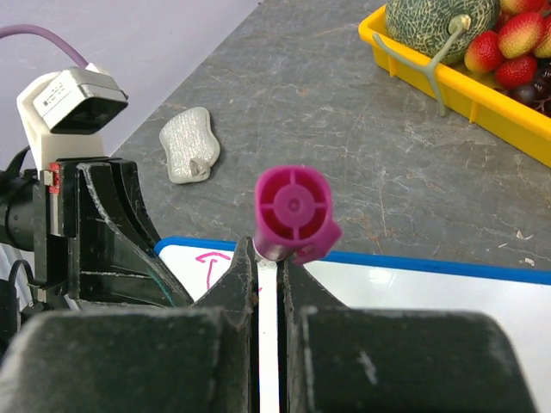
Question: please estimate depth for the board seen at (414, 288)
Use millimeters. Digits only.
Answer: 174

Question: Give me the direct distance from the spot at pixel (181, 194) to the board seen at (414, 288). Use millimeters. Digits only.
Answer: 383

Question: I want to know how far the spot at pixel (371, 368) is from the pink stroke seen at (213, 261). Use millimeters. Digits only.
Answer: 202

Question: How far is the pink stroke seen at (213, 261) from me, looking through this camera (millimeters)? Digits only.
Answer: 226

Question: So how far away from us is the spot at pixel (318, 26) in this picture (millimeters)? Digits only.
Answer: 566

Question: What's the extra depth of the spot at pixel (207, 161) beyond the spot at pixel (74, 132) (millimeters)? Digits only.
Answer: 247

